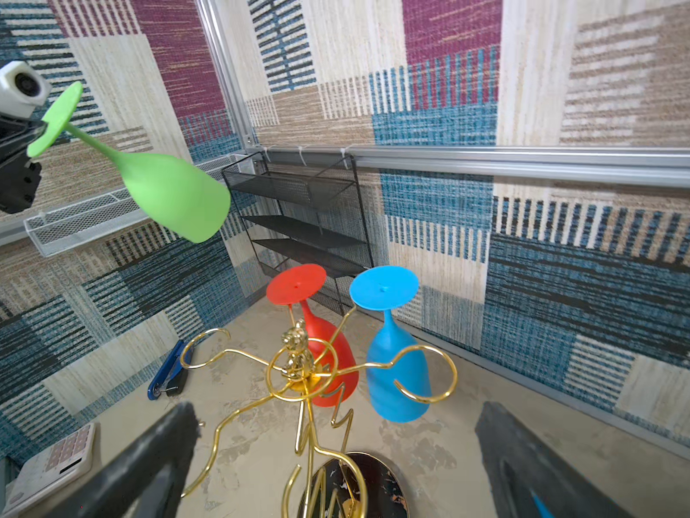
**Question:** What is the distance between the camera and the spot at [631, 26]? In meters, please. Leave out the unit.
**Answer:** 0.293

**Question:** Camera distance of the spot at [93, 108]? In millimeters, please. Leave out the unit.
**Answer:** 572

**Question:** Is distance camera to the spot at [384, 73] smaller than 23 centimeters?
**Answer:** no

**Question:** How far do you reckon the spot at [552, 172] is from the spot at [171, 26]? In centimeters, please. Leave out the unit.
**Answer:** 79.9

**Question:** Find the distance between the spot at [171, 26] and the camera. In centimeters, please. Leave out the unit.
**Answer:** 63.8

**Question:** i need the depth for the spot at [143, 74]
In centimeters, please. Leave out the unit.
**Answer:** 62.0

